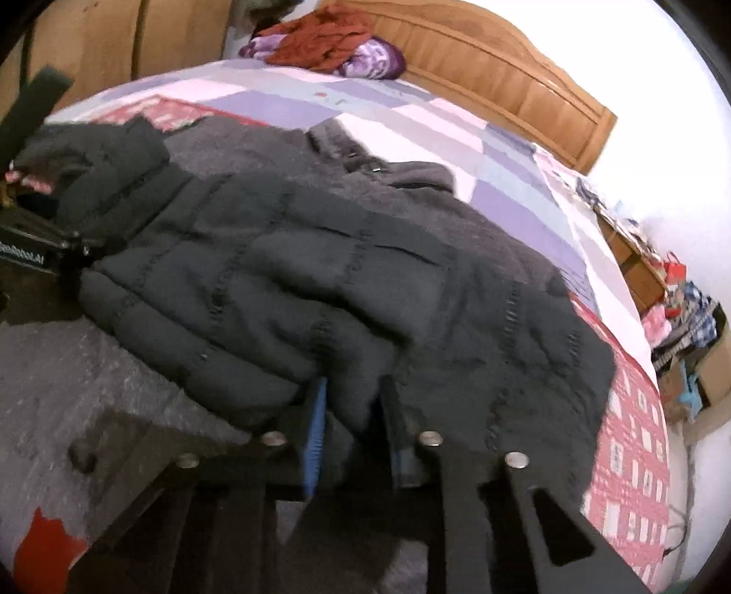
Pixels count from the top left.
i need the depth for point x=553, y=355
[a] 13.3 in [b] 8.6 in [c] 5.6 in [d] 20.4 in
[c]
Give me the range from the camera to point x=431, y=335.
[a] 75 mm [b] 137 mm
[b]
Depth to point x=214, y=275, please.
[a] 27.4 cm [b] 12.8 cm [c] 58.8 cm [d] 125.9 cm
[b]
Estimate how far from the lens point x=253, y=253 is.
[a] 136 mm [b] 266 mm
[a]
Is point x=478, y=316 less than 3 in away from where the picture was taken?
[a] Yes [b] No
[b]
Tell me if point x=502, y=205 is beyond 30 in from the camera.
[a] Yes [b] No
[b]
